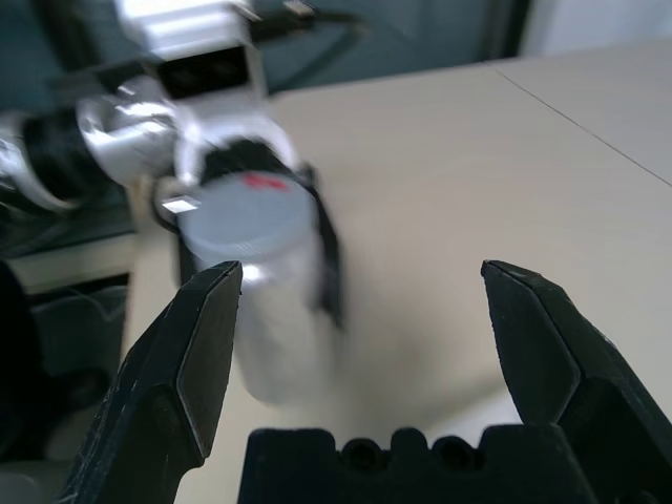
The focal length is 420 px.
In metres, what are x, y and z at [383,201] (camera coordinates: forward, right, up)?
(0.461, 0.060, 0.056)

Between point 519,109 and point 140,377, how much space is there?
67.2 centimetres

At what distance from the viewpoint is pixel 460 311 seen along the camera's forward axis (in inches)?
13.45

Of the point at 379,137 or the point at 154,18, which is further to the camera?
the point at 379,137

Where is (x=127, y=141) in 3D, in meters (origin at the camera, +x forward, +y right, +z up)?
(0.270, -0.132, 0.073)

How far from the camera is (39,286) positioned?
1.006 metres

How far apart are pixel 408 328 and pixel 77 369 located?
889 mm

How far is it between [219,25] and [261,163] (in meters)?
0.067

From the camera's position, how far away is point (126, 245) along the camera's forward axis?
1.086 meters

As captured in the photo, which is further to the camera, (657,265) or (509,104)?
(509,104)

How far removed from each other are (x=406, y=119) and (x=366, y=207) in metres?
0.232

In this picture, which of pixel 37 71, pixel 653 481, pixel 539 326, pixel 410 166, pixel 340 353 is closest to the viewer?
pixel 653 481

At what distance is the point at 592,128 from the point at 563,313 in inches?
23.12

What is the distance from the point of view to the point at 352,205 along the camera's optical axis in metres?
0.457

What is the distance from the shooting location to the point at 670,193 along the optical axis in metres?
0.441

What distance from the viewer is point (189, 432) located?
0.272 feet

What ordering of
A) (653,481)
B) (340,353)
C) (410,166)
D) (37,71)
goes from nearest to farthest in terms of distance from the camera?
1. (653,481)
2. (340,353)
3. (410,166)
4. (37,71)

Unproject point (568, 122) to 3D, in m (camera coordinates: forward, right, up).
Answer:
(0.579, 0.337, 0.183)

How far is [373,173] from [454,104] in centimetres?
24.2

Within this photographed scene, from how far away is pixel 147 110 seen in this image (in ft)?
0.890

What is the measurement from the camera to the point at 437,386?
0.963 ft

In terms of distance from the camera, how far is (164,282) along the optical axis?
374mm

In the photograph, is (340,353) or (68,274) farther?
(68,274)
